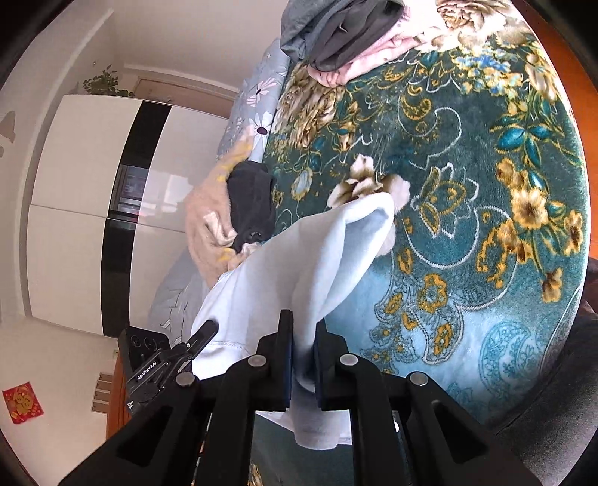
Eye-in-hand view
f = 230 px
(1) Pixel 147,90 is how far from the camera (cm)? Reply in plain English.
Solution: Somewhere near 219.3 cm.
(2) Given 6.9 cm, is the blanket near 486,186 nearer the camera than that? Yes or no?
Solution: no
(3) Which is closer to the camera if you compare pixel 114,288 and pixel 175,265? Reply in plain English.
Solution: Pixel 175,265, I think.
